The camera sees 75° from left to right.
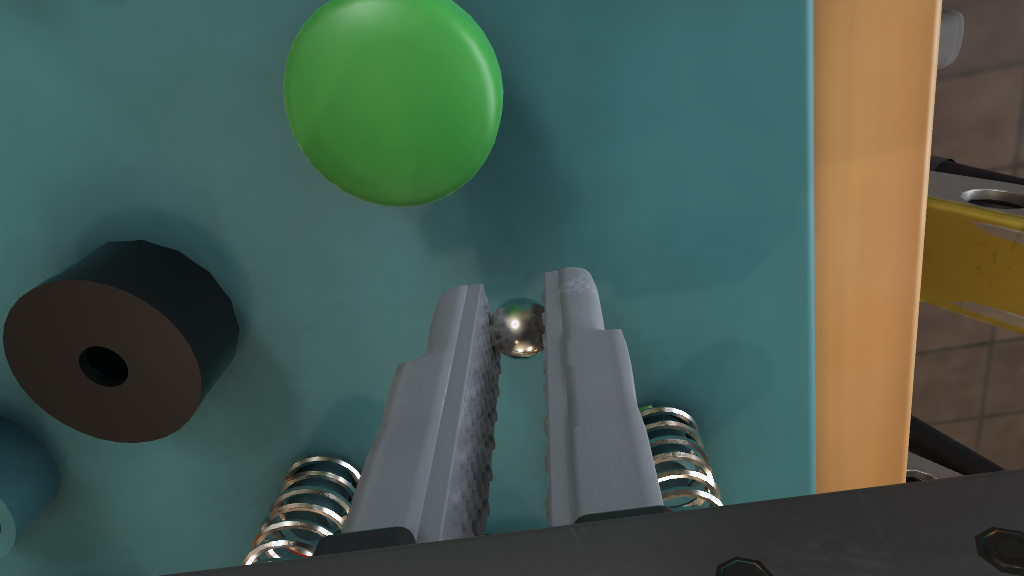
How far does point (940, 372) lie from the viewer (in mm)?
1125

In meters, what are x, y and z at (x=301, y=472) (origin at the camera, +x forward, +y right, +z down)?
(0.190, -0.060, 0.053)

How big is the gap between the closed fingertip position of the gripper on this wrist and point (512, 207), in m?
0.027

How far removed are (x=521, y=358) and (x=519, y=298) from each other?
0.043 feet

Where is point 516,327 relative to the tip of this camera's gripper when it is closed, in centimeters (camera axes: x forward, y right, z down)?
(-1.2, -0.1, 0.2)

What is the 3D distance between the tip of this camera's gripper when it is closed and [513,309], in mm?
11

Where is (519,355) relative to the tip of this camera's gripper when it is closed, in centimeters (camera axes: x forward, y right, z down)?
(-0.9, -0.1, 0.8)

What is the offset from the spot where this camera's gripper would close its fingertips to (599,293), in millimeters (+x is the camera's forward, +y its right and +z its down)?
(18, 20, -5)

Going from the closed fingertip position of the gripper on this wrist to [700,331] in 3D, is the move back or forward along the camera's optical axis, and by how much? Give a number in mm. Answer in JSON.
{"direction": "forward", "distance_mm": 22}

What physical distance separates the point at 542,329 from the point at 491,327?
0.011 metres

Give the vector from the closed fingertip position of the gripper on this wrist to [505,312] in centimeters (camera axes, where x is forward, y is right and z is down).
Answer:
(-1.0, -0.4, -0.1)

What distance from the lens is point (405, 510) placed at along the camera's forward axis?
0.088m

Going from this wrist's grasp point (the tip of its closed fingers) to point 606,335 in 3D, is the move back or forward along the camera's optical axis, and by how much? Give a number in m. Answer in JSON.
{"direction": "back", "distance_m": 0.035}

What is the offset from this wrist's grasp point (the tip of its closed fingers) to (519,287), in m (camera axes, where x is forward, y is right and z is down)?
(0.018, 0.000, -0.006)

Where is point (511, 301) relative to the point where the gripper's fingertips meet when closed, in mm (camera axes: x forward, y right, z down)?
(-8, -2, -3)

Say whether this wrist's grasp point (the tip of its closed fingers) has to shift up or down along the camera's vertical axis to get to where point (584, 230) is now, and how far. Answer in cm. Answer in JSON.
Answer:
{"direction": "up", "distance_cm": 2.0}

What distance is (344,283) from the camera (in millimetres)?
171

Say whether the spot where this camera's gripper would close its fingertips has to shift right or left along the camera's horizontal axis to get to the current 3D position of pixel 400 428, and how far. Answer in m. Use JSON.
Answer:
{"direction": "left", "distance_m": 0.020}

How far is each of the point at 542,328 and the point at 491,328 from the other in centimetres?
1.1

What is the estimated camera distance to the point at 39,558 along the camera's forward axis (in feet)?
0.730
